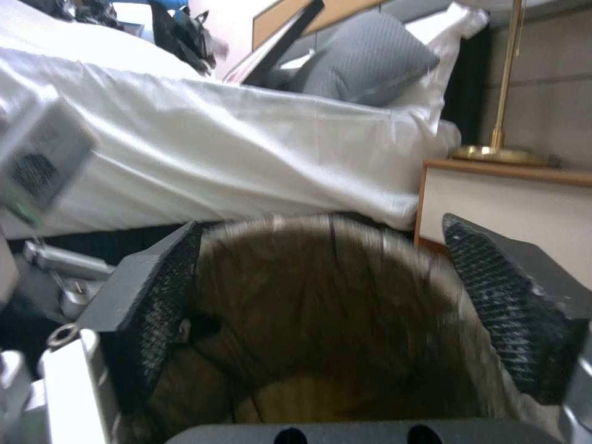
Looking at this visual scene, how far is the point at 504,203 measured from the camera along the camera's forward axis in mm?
657

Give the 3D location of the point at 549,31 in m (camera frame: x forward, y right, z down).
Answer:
(0.804, 0.681, -0.390)

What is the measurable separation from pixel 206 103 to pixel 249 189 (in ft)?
0.491

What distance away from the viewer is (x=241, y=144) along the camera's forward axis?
0.608 m

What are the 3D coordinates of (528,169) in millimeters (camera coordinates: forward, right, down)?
(621, 482, -84)

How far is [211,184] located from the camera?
0.589 meters

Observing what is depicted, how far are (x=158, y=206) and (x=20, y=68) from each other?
25.0 cm

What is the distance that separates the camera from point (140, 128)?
0.533 meters

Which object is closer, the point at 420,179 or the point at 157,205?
the point at 157,205

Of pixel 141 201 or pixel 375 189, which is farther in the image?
pixel 375 189

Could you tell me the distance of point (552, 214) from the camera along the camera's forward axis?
1.952ft

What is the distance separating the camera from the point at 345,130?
723 mm

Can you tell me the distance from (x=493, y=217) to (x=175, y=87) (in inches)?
27.62

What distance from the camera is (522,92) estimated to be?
0.861 metres

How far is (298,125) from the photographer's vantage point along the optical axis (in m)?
0.669

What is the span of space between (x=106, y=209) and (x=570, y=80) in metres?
1.108

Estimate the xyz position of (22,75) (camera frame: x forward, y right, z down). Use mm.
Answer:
(463, -426, -173)

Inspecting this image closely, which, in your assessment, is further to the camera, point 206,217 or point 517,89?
point 517,89

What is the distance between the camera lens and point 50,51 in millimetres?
499

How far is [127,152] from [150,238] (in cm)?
12.5

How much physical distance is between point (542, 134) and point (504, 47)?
0.705 ft
